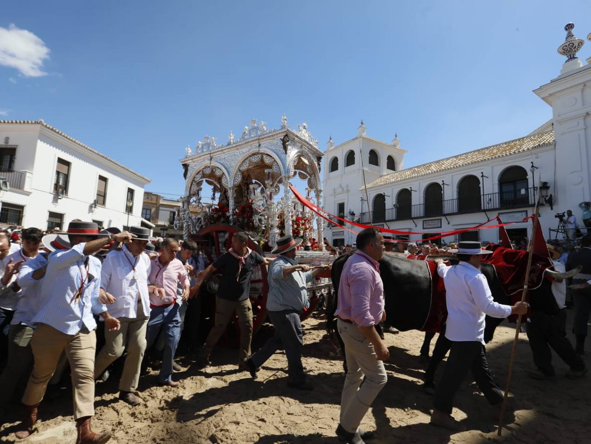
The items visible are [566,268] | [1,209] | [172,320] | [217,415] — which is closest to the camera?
[217,415]

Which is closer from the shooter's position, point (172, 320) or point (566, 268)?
point (172, 320)

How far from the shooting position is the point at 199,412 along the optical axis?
10.1 feet

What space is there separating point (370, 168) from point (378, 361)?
2313cm

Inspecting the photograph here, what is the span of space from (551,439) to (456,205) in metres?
17.0

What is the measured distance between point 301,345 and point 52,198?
654 inches

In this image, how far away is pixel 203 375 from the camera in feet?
13.0

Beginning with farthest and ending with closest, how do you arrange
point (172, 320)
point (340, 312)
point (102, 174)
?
point (102, 174)
point (172, 320)
point (340, 312)

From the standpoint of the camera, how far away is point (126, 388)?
328 cm

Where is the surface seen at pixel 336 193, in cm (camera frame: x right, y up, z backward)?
(331, 230, -2519)

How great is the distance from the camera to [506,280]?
3.76 meters

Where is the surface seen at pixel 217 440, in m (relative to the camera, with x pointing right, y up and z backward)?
(-0.64, -1.81, -2.63)

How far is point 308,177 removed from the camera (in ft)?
26.3

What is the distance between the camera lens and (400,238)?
1990 cm

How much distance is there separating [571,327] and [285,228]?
6627mm

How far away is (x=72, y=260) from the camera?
2.60m

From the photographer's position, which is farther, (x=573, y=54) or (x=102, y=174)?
(x=102, y=174)

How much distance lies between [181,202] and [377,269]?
20.6 feet

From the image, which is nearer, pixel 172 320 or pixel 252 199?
pixel 172 320

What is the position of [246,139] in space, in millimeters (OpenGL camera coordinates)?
(-1070, 1825, -6976)

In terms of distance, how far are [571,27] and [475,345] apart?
18.1 metres

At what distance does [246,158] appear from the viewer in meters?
6.98

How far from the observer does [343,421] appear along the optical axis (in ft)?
8.15
